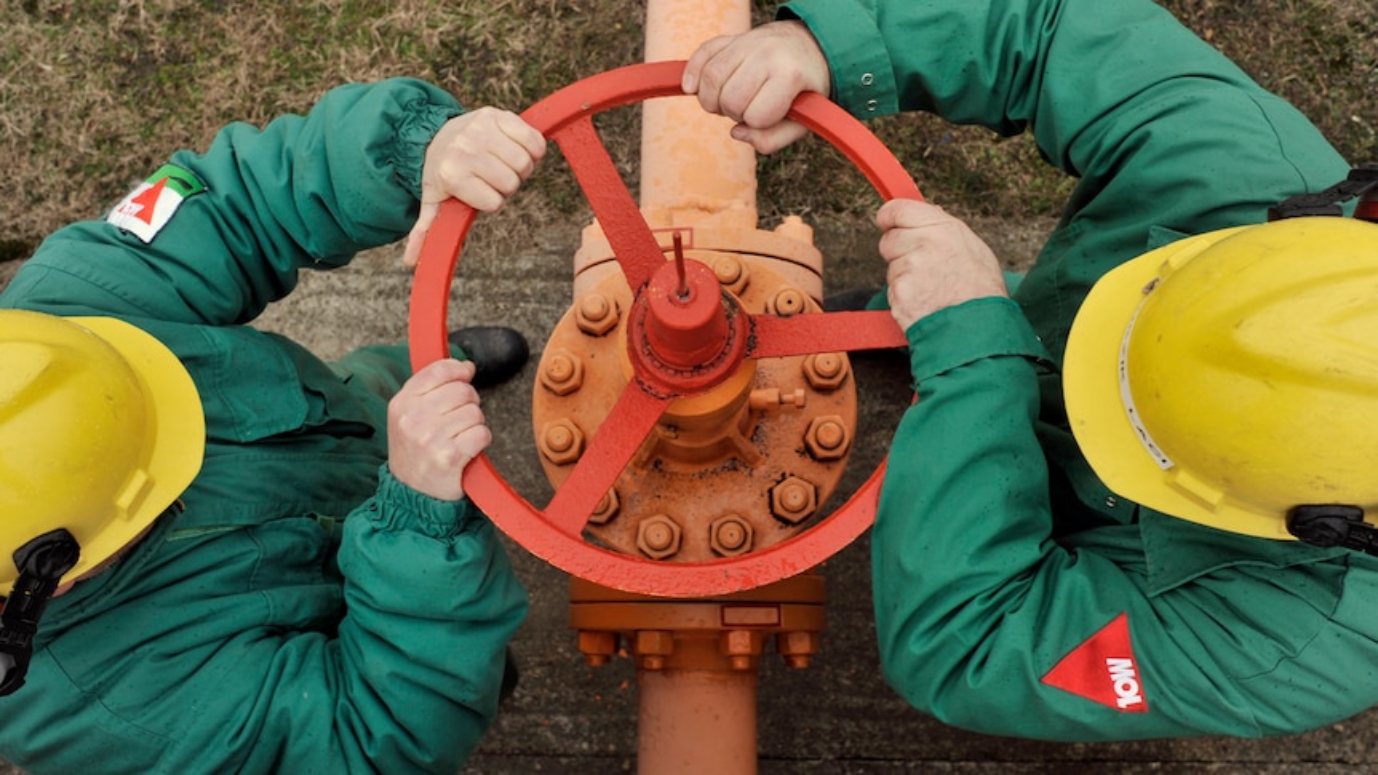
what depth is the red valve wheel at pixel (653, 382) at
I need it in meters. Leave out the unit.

1.163

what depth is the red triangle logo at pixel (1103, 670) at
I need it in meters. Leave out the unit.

1.184

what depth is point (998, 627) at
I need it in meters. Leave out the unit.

1.205

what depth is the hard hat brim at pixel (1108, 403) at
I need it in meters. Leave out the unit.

1.140

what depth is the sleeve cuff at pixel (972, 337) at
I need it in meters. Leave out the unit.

1.177

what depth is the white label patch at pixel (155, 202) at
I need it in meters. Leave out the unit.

1.385

